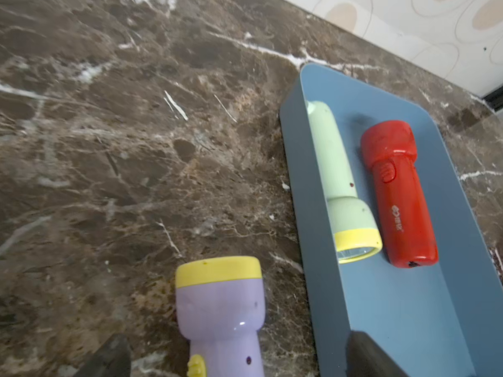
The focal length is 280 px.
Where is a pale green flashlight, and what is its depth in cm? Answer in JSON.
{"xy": [356, 234], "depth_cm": 17.8}
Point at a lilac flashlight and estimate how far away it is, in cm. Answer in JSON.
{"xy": [219, 285], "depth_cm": 12.9}
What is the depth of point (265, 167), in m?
0.23
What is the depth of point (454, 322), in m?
0.25
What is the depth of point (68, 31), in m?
0.19
